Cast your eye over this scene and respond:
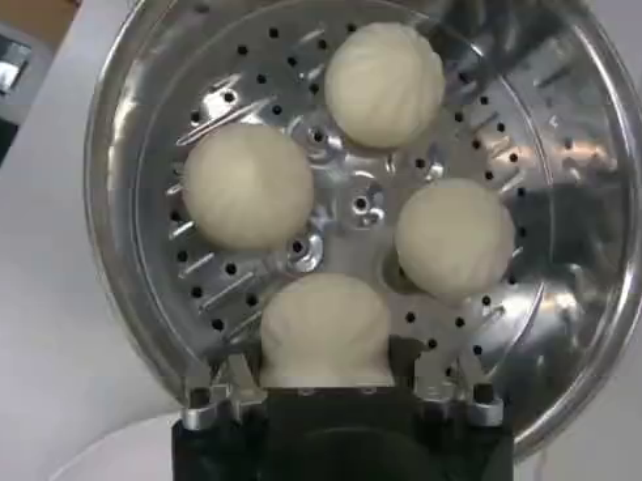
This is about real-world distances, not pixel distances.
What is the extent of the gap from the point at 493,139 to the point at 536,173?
0.120 feet

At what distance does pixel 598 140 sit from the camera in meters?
0.253

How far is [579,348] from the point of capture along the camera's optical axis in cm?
23.5

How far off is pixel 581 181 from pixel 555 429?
0.147 metres

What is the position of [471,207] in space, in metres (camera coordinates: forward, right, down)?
(0.251, 0.087, -0.019)

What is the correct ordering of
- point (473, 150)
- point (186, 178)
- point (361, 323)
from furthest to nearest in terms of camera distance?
point (473, 150) > point (186, 178) > point (361, 323)

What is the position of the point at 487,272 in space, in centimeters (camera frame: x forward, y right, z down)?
(24.8, 9.5, 1.8)

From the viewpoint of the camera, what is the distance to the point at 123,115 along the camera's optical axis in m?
0.207

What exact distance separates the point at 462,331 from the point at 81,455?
318 mm

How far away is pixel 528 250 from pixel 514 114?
0.304ft

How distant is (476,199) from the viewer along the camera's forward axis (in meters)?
0.254

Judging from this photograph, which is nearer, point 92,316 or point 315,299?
point 315,299

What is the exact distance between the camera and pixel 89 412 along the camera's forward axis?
0.365m

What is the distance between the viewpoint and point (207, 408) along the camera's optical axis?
0.403 ft

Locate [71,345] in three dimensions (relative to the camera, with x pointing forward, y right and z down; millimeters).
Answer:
(368, -223, 94)

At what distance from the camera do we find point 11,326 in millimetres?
361

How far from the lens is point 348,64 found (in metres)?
0.247

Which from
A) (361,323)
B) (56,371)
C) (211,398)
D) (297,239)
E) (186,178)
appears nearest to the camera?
(211,398)

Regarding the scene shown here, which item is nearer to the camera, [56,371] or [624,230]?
[624,230]

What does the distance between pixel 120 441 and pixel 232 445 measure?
294 mm

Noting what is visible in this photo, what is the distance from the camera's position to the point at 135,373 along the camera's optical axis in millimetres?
376

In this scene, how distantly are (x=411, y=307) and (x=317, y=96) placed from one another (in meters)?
0.152

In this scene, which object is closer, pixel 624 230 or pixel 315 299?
pixel 315 299
